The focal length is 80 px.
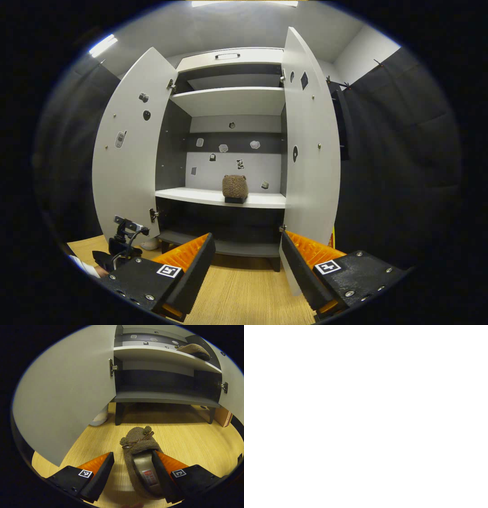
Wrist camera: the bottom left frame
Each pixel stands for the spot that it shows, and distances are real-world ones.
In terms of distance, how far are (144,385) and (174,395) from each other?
0.253 meters

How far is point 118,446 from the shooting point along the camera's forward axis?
0.265 metres

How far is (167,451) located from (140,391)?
0.325m

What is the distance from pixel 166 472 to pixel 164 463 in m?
0.025

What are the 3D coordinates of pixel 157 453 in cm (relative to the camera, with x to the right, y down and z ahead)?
(6.1, 7.5, 11.9)

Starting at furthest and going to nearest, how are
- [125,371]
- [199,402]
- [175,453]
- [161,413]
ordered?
[125,371]
[161,413]
[199,402]
[175,453]

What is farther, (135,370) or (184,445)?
(135,370)

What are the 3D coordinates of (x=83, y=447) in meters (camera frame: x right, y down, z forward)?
(-0.155, 0.133, 0.274)

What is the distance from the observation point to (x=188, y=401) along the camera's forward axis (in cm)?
26.3

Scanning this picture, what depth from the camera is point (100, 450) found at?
25.8 cm

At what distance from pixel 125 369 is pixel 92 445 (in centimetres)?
54.6

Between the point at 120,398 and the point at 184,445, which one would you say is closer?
the point at 184,445

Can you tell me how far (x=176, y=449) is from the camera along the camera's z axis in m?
0.213

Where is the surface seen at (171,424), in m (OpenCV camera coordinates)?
(0.228, 0.042, 0.323)

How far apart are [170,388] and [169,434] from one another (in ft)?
1.111

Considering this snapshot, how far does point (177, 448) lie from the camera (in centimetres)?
21.2

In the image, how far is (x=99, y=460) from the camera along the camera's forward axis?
11.2cm

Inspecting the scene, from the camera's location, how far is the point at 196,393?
34.8 cm

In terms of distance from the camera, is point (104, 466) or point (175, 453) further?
point (175, 453)

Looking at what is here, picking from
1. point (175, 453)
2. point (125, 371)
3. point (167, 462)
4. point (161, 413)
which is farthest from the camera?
point (125, 371)

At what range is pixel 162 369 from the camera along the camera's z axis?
0.423 metres

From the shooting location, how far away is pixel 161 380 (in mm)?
484
